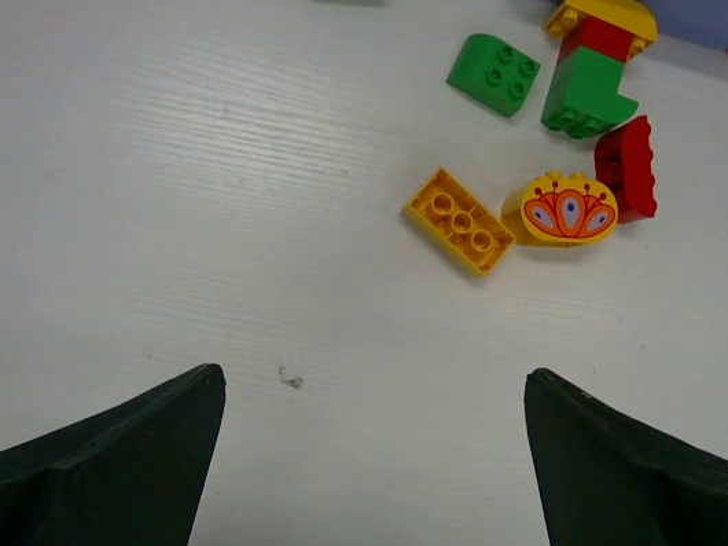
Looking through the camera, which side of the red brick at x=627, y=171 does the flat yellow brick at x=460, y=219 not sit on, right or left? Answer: Right.
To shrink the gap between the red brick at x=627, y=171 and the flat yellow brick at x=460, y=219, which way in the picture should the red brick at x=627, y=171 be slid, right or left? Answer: Left.
